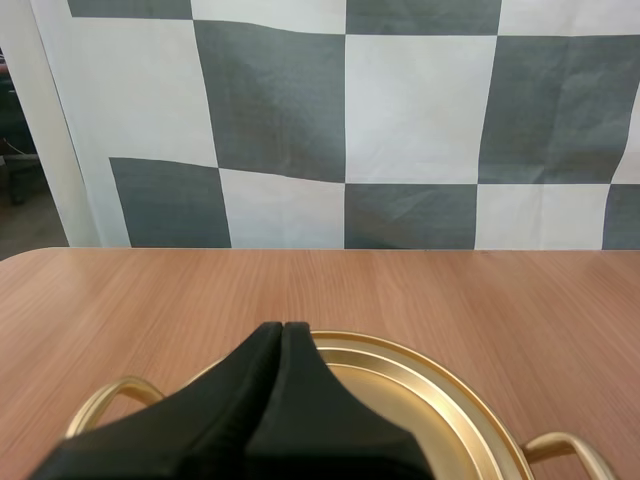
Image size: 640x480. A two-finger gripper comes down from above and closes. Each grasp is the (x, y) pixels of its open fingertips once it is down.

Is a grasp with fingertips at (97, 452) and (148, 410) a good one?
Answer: No

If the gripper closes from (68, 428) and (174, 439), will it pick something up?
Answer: Yes

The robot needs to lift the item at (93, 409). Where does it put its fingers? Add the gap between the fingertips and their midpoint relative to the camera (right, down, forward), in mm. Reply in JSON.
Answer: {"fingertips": [[101, 418], [149, 443]], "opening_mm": 32, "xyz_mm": [-96, 91, 183]}

